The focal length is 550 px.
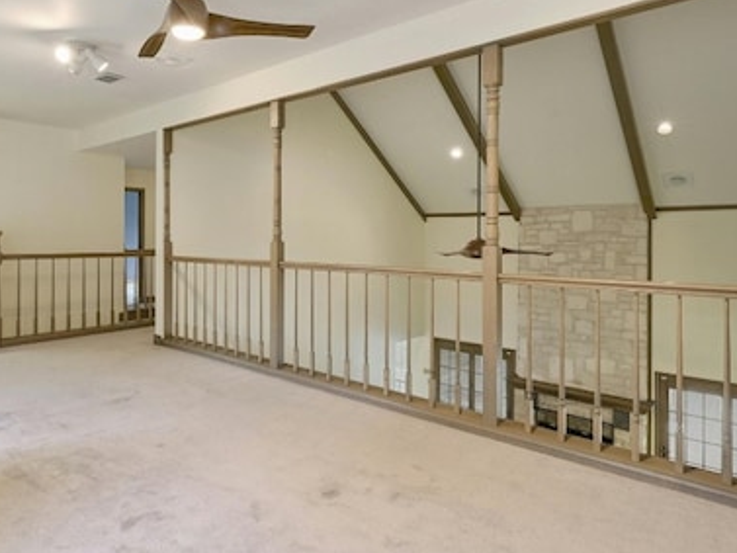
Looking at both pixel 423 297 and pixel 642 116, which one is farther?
pixel 423 297

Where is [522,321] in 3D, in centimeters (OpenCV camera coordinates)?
(197, 56, 762)

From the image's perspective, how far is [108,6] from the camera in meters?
3.10

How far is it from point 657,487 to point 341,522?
1.56 metres

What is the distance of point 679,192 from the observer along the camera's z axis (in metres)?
6.48

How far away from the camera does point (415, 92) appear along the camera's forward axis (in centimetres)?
594

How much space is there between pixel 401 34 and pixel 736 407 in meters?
6.19

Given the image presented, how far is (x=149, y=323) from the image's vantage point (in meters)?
7.00

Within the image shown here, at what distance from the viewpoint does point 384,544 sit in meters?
2.21

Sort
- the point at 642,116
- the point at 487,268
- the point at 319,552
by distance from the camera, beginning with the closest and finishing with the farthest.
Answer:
the point at 319,552 → the point at 487,268 → the point at 642,116

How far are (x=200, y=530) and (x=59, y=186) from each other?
5.82 metres

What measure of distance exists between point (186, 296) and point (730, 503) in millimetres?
4871

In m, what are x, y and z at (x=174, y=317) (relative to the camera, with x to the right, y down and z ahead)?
(-2.11, 0.44, 5.77)

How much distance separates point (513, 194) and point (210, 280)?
3952mm

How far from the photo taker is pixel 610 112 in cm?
539

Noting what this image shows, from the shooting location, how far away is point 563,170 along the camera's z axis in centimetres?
651

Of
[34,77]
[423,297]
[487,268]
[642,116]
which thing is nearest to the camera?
[487,268]

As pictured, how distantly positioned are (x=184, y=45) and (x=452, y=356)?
633cm

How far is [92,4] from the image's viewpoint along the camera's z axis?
306cm

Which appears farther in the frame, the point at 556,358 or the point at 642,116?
the point at 556,358

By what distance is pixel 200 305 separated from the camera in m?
6.21

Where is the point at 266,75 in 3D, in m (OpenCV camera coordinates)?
(-0.89, -1.74, 4.55)

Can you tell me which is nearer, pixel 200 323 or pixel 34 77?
pixel 34 77
